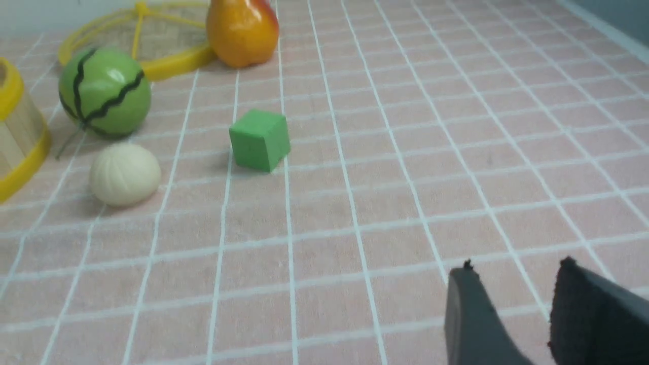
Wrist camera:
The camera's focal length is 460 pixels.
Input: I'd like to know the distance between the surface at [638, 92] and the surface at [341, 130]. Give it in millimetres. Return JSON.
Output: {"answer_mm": 275}
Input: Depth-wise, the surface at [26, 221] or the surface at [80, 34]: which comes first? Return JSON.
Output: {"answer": "surface at [26, 221]"}
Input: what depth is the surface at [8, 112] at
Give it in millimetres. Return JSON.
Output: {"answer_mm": 365}
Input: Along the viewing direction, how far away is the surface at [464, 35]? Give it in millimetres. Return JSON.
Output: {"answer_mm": 538}
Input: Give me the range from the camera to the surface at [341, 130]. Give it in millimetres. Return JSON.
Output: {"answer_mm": 416}
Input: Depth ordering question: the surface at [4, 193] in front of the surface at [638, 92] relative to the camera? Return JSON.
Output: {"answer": true}
